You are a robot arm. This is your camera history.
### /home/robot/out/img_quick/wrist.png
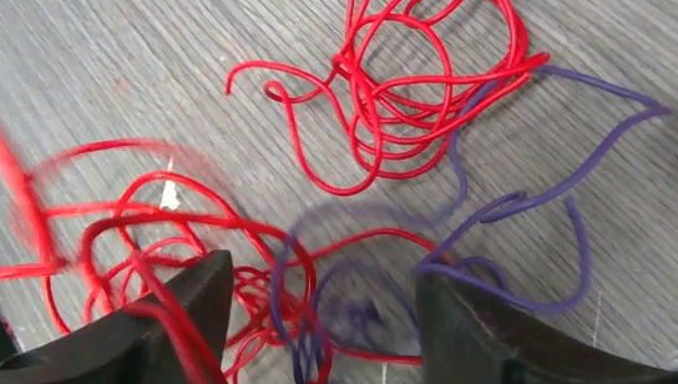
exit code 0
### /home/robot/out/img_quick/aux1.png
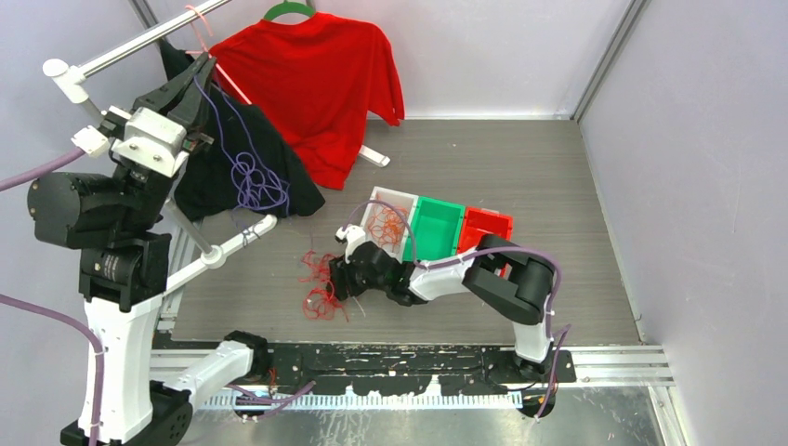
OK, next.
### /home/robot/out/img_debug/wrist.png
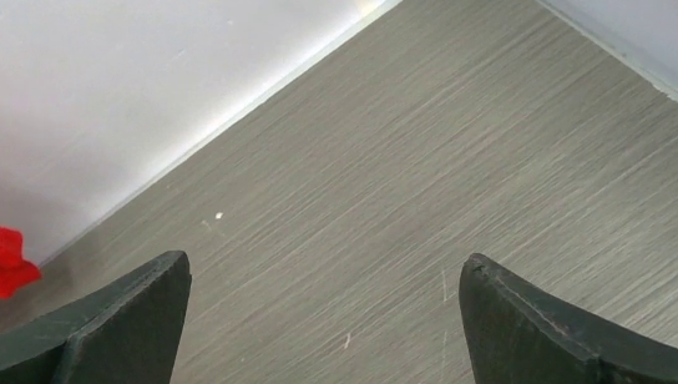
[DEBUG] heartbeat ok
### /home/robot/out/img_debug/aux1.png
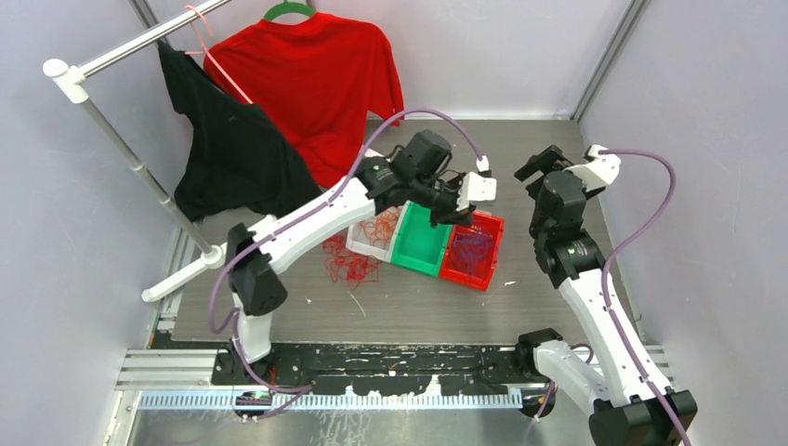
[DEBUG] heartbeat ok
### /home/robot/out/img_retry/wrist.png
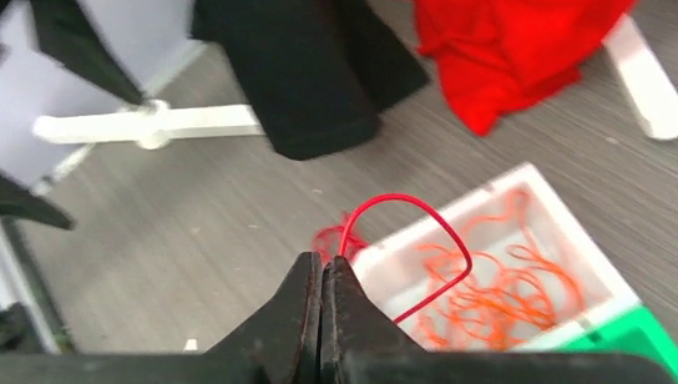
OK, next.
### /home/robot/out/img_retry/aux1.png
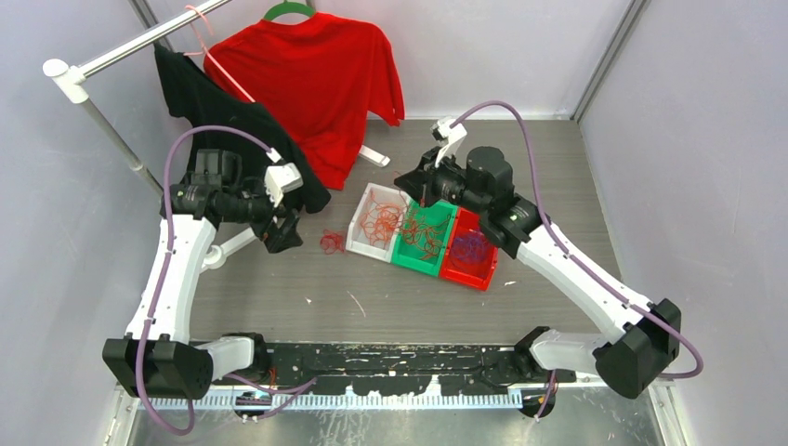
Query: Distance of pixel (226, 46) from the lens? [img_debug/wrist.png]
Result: About 23.7 inches
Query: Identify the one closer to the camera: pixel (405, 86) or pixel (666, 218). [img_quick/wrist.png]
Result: Pixel (666, 218)
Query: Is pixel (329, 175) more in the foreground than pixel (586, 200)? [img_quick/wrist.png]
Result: No
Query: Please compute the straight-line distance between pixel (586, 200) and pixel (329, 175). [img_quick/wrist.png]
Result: About 2.9 inches
